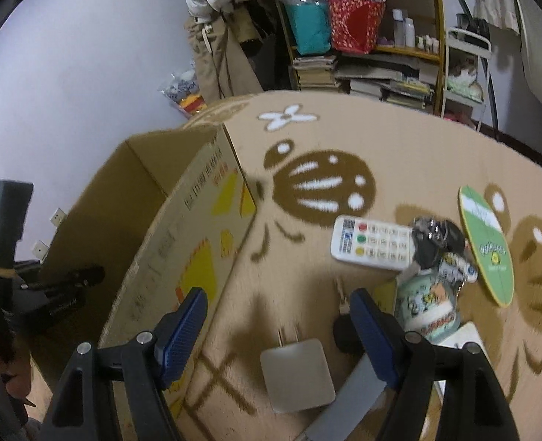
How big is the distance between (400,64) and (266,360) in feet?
3.632

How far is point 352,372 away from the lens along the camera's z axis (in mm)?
126

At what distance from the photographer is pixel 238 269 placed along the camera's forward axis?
0.702ft

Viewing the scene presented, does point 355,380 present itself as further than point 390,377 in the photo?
Yes

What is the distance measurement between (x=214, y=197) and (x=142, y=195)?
142 millimetres

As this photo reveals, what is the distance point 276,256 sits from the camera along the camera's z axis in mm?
212

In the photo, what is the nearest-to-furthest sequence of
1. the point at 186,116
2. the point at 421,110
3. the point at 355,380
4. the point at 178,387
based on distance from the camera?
the point at 355,380 < the point at 178,387 < the point at 421,110 < the point at 186,116

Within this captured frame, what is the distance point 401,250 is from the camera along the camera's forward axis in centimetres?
16.8

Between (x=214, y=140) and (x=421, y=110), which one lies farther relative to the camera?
(x=421, y=110)

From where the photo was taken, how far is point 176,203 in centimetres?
13.3

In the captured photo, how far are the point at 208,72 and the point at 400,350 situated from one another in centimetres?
119.1

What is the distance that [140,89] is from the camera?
900mm

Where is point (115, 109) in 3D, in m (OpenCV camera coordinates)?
(-0.768, -0.557, 0.847)

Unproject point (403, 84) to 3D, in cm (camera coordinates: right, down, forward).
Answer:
(55.0, -58.3, 72.9)

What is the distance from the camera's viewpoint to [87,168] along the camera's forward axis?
2.776 feet

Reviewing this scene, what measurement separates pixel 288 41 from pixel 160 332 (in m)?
1.128

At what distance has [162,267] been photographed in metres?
0.126

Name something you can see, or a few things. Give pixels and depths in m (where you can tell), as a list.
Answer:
- green oval board [488,244]
- patterned bottle [428,305]: 0.129 m
- white square plug adapter [297,374]: 0.131 m
- white remote [372,242]: 0.177 m
- box [205,236]: 0.167 m
